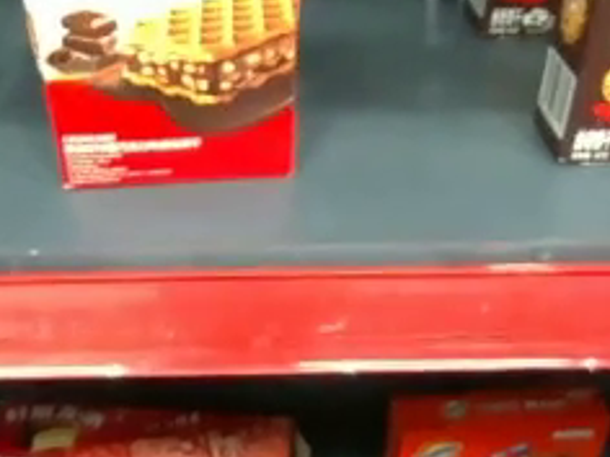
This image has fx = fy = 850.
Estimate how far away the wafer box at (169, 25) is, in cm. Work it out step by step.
Actual span ≈ 10.4 cm
Edge pixels: (29, 25), (298, 25)
Span in the image = 298 − 29 = 269 px
Depth = focal length × actual span / span in the image = 850 × 10.4 / 269 = 32.9 cm
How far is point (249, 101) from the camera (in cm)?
35.2
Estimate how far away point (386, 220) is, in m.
0.35
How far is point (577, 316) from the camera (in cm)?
33.8
